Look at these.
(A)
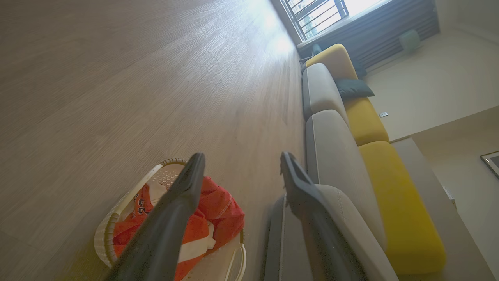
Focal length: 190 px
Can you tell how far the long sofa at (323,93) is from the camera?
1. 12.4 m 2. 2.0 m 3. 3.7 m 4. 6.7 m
2
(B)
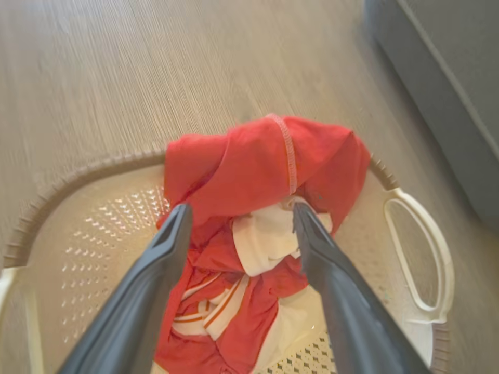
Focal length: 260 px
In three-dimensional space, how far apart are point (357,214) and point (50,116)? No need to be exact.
0.4 m.
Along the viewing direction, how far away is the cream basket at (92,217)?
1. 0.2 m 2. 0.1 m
1
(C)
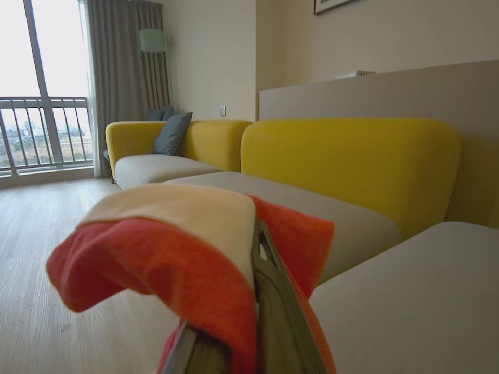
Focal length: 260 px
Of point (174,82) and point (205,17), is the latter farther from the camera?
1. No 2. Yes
1
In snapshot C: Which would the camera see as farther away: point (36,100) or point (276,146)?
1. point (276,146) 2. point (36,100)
2
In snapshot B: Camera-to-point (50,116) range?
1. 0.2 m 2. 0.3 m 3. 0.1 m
2
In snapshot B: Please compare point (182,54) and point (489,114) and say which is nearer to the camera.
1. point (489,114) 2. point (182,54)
1
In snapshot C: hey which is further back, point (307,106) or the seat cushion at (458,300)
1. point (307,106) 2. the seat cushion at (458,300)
1
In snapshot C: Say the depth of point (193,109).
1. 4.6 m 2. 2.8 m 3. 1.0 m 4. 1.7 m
2
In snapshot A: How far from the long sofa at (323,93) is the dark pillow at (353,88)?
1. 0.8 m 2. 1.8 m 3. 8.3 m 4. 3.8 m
1
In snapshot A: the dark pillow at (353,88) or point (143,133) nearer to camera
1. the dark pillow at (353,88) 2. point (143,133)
2
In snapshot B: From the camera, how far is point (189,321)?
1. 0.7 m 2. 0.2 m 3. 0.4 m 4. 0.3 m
4
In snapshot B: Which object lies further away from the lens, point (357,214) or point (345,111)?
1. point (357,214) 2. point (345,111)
2
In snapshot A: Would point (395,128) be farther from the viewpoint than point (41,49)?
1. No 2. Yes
2
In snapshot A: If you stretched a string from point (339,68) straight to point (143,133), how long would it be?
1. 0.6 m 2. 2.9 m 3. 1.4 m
2
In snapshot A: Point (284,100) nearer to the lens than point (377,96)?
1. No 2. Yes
2
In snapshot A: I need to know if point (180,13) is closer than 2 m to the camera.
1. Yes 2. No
1
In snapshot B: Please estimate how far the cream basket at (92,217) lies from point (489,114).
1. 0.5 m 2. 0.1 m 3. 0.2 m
1
